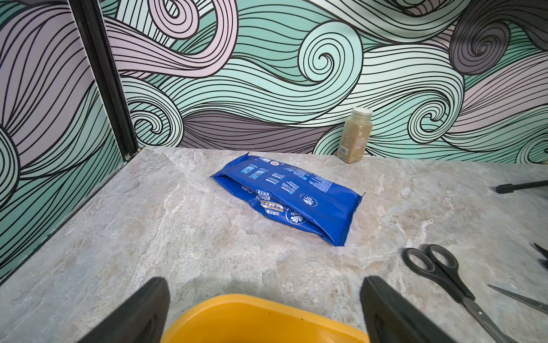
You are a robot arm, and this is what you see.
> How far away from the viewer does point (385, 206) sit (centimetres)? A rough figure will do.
35 cm
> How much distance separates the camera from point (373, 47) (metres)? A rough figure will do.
0.43 m
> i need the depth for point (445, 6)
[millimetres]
404 mm
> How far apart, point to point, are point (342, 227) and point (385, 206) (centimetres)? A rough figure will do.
11 cm
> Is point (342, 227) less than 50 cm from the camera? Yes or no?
Yes
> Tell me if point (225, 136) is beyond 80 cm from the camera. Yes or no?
No
